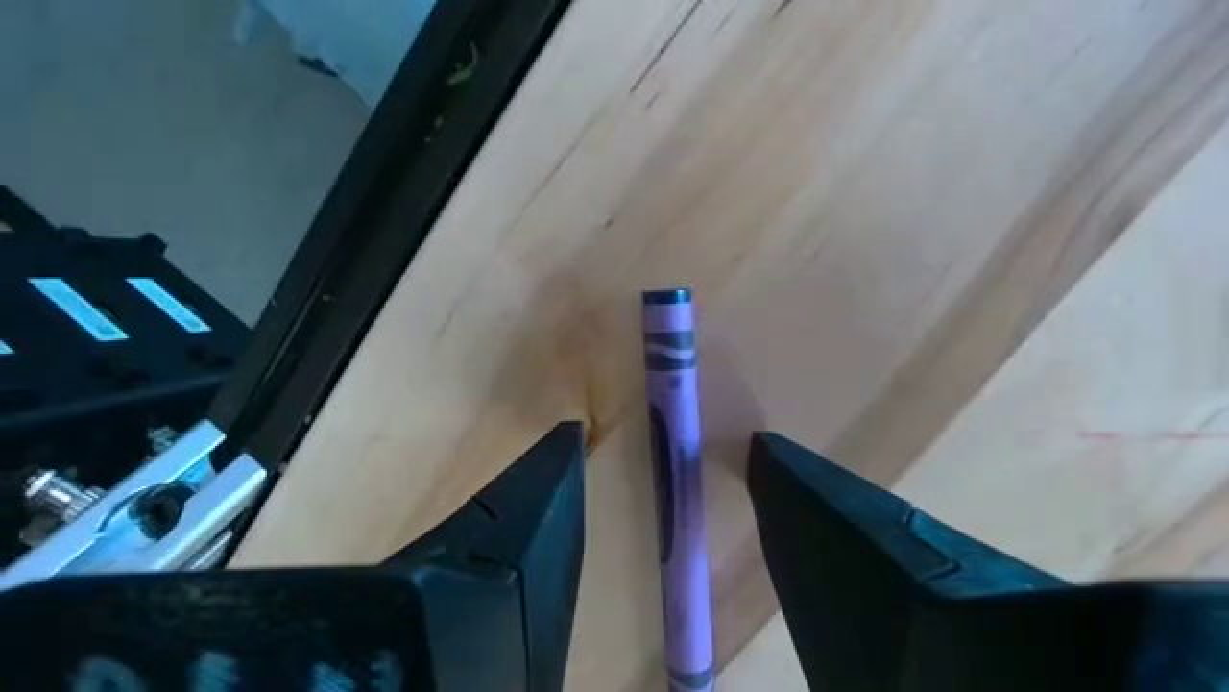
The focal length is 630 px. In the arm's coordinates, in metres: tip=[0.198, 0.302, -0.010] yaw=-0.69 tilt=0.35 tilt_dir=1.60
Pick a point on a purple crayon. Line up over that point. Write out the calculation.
Purple crayon: at (673, 462)
Spot straight below the gripper: (687, 452)
Error right in the picture ≈ -0.002 m
Error up in the picture ≈ -0.001 m
Picture right, in the arm's axes = (cos(yaw), sin(yaw)) = (cos(-0.69), sin(-0.69)) = (0.771, -0.637)
Picture up, in the arm's axes = (-sin(yaw), cos(yaw)) = (0.637, 0.771)
Move = error right × picture right + error up × picture up = -0.002 × (0.771, -0.637) + (-0.001) × (0.637, 0.771) = (-0.002, 0.001) m
Target = tip + move = (0.198, 0.302) + (-0.002, 0.001) = (0.196, 0.303) m
Distance to move = √((-0.002)² + 0.001²) = 0.002 m
Lined up before the move (within 0.02 m)? 0.002 < 0.02, so yes
